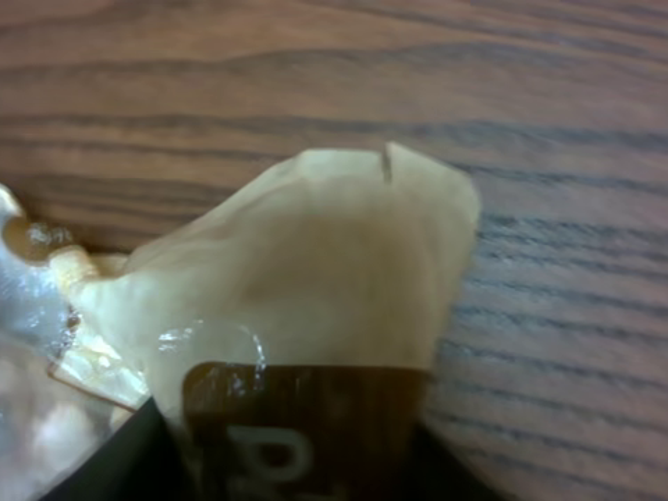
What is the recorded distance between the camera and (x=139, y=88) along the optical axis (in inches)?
4.55

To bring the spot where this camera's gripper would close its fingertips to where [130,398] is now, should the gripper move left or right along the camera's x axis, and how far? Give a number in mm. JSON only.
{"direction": "left", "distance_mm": 38}

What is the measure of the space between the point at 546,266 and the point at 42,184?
12.8cm

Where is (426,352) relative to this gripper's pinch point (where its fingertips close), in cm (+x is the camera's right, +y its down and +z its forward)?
(2.9, -1.3, 0.5)

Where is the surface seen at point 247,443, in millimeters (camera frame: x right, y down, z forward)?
(-14, 32, 73)

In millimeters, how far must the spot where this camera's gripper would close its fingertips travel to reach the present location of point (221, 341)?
26

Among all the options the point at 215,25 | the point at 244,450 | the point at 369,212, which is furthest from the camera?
the point at 215,25

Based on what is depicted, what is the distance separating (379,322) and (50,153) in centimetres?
9.9

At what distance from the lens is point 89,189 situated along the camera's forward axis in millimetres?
114

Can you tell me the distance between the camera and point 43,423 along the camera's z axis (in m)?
0.104

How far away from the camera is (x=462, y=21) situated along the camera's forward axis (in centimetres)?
10.9

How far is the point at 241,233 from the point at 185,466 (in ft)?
0.147

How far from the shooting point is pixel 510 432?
0.328 ft

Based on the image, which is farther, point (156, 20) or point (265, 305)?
point (156, 20)

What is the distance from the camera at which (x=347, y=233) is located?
0.299ft

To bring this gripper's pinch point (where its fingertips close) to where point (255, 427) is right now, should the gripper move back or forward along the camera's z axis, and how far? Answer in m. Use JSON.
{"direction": "back", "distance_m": 0.021}

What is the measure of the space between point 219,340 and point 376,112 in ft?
0.213

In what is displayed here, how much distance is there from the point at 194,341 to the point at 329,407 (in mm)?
27

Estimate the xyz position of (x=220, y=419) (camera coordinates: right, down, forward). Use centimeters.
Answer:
(-1.9, 2.8, 7.3)

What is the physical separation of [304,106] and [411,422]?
0.075 metres

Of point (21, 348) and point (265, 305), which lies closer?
point (265, 305)

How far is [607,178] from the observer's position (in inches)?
4.06

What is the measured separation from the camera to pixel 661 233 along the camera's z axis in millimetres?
101

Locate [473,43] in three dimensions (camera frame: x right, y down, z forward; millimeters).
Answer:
(32, -48, 109)

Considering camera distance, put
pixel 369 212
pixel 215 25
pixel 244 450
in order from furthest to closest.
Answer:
pixel 215 25, pixel 369 212, pixel 244 450

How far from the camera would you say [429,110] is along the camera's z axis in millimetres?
108

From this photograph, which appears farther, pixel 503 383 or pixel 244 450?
pixel 503 383
